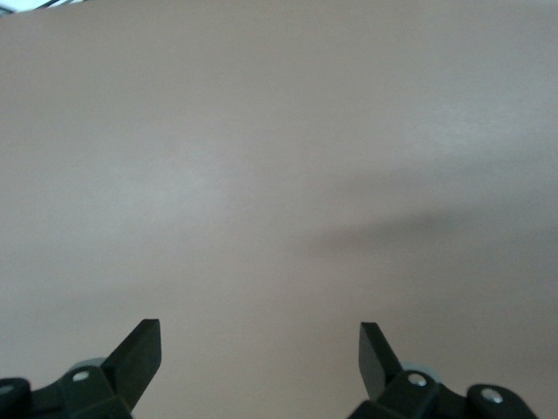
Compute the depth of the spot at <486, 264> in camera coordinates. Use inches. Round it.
Approximately 19 inches
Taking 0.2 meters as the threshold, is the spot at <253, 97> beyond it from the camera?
Yes
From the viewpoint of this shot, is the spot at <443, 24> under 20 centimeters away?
No
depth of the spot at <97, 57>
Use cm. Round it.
Approximately 47 centimeters
